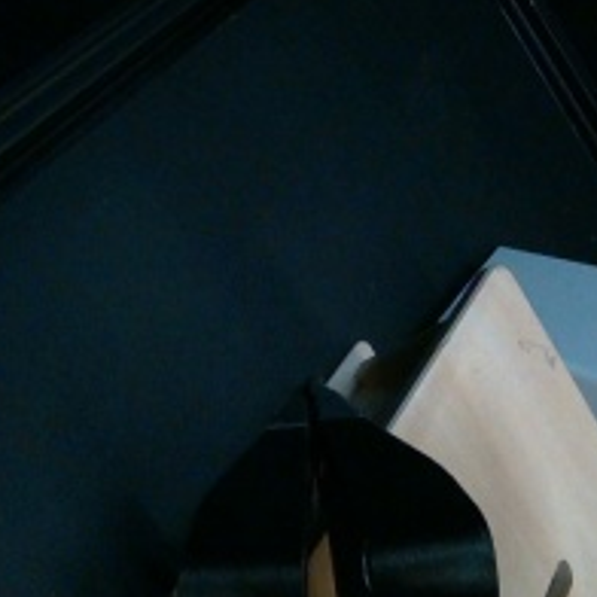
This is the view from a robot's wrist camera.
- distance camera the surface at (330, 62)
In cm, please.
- 27.5 centimeters, roughly.
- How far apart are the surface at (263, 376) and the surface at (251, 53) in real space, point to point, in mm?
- About 128 millimeters apart.
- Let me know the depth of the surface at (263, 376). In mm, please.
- Its depth is about 223 millimeters.
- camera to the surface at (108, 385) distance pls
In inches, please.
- I'd estimate 7.8 inches.
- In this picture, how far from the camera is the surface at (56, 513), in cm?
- It's about 18.1 centimeters away.
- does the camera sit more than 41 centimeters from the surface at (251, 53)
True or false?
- False.
